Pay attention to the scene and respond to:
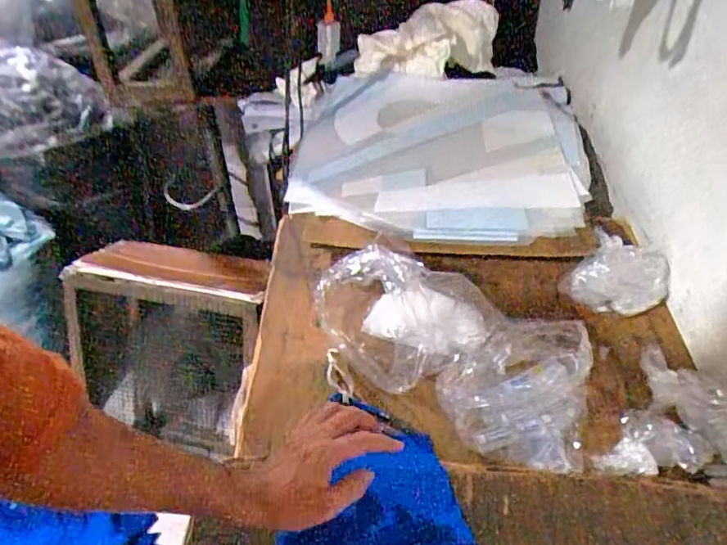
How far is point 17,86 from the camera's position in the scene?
1.34 meters

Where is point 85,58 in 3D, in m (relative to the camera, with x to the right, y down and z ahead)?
(-0.716, -0.551, 1.405)

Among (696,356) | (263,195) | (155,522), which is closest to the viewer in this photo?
(696,356)

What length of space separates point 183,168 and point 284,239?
0.87m

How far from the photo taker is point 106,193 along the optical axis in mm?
1438

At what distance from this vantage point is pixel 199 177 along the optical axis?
5.652ft

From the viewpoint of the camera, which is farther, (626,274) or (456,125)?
(456,125)

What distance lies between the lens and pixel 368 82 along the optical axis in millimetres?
1170

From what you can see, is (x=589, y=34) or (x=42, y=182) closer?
(x=589, y=34)

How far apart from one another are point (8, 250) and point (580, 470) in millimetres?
1369

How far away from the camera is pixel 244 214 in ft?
6.75

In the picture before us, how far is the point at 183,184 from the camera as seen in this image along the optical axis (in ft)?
5.56

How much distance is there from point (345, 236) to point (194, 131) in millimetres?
887

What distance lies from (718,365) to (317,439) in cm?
52.2

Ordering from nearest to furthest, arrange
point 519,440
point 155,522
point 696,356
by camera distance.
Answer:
point 519,440 < point 696,356 < point 155,522

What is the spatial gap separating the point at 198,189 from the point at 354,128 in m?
0.87

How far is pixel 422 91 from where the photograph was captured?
1.18 m

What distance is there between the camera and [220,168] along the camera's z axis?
176.2 centimetres

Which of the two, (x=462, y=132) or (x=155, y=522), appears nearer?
(x=462, y=132)

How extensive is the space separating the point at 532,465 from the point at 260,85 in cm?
112.5

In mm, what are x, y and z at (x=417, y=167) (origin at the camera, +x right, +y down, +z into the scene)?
(99, -193, 1002)

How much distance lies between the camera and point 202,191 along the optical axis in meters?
1.76

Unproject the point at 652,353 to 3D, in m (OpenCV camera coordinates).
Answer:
(0.385, 0.108, 0.725)
